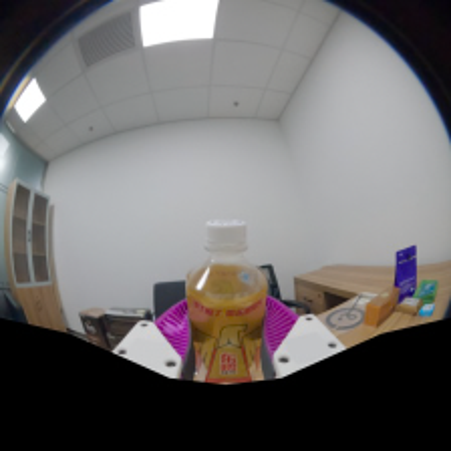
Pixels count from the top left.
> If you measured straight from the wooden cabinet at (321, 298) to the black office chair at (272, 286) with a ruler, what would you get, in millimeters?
378 millimetres
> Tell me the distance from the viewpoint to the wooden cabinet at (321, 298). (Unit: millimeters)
925 millimetres
